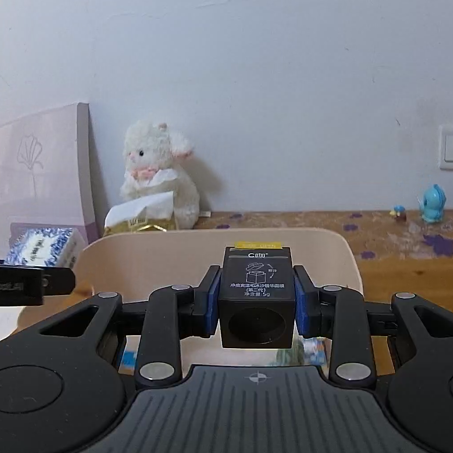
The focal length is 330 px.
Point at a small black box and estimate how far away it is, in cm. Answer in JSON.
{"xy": [257, 294], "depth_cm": 11.7}
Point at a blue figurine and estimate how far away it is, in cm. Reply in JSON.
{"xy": [433, 203], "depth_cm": 56.7}
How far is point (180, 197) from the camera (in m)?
0.638
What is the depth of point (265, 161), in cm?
67.8
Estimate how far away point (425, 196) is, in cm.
58.3
